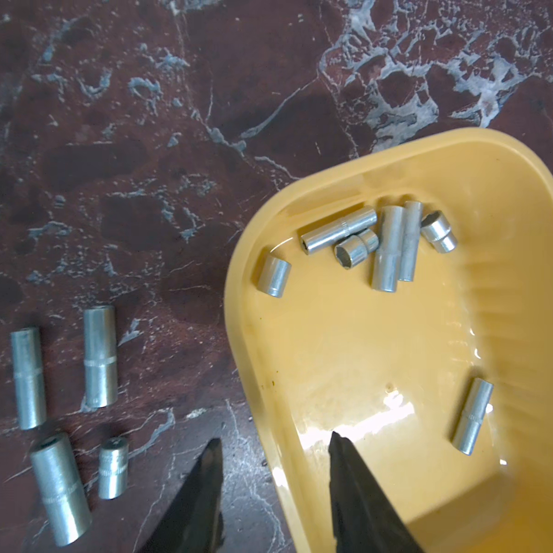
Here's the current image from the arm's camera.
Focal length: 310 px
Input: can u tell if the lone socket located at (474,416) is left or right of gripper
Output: right
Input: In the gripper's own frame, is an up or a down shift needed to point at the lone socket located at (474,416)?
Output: down
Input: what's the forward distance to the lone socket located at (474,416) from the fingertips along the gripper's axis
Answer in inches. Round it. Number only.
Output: 3
